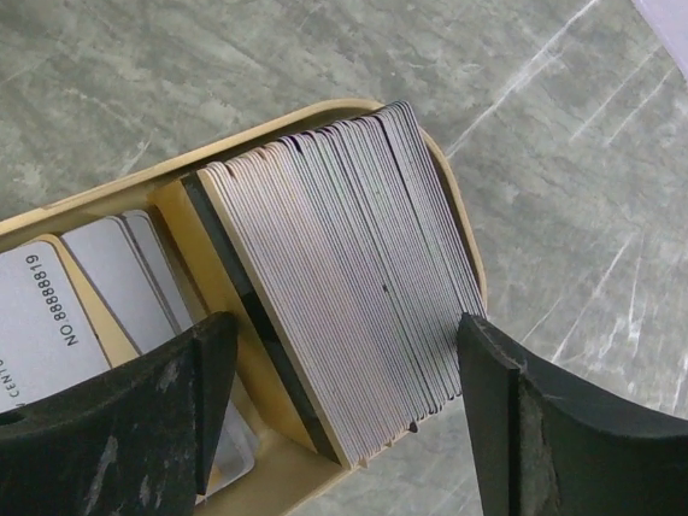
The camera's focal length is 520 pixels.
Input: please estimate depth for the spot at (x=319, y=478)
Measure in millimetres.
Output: That's 148 mm.
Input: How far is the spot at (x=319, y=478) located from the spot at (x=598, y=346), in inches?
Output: The distance is about 7.3 in.
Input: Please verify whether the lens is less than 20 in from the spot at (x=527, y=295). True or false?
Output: true
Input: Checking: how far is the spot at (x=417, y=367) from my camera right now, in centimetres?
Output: Around 14.5 cm.
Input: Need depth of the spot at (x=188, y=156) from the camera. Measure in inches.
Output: Approximately 5.1 in.
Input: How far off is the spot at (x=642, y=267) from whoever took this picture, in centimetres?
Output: The depth is 28.2 cm.
